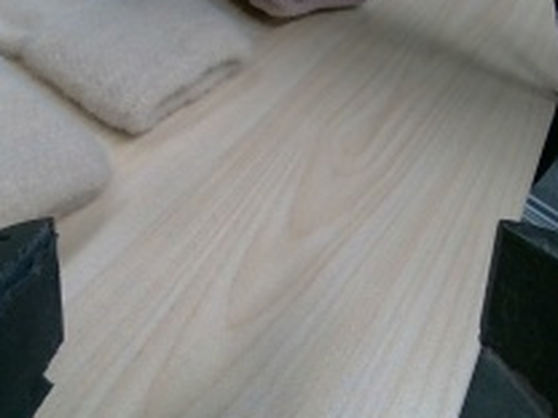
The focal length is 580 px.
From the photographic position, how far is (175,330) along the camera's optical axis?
156mm

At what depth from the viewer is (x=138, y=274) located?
162 mm

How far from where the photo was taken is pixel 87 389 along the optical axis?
138 millimetres

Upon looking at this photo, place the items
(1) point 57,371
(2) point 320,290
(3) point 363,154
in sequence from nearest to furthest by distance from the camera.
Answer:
(1) point 57,371 < (2) point 320,290 < (3) point 363,154

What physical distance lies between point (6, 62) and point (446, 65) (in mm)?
206

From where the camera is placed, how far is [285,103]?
0.235 metres

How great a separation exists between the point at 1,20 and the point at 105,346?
135 mm

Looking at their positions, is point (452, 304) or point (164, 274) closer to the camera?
point (164, 274)

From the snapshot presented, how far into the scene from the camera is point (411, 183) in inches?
9.07

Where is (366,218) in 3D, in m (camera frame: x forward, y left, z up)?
(0.209, -0.030, -0.003)

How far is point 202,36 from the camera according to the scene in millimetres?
235

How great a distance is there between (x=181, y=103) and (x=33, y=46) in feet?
0.181

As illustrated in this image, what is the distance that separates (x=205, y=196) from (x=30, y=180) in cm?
5.6

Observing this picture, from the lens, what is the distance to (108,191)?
177 millimetres

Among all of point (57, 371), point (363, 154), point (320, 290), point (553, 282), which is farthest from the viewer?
point (363, 154)

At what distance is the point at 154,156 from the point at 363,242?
0.076 meters

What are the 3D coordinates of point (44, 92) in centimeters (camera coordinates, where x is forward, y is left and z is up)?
(19.5, 8.1, 4.0)

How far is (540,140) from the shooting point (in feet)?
0.930

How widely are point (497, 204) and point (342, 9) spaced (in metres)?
0.128

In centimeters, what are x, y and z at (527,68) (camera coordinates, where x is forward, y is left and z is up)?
(32.6, -13.2, 7.5)

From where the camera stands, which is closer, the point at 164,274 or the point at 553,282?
the point at 553,282

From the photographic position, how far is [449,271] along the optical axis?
0.207 m

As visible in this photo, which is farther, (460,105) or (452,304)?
(460,105)
